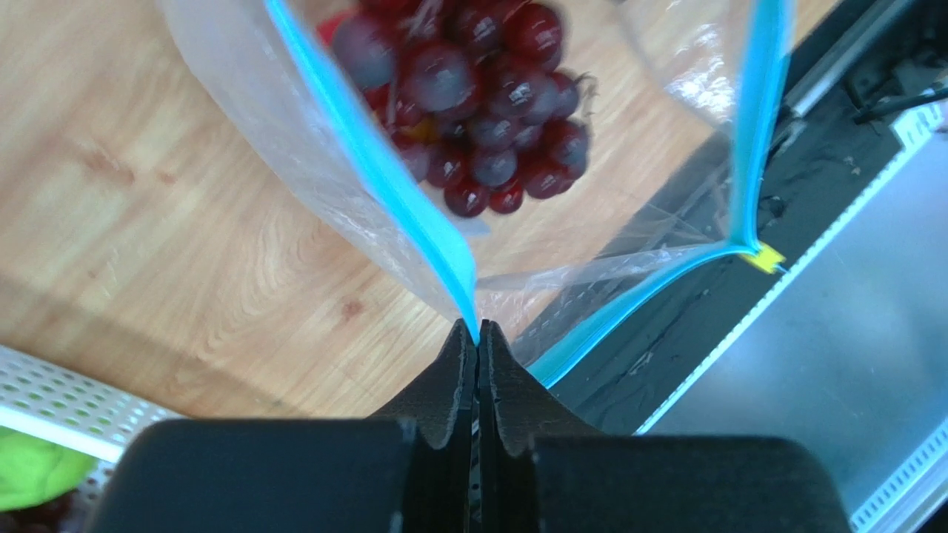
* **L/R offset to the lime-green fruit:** left: 23 centimeters
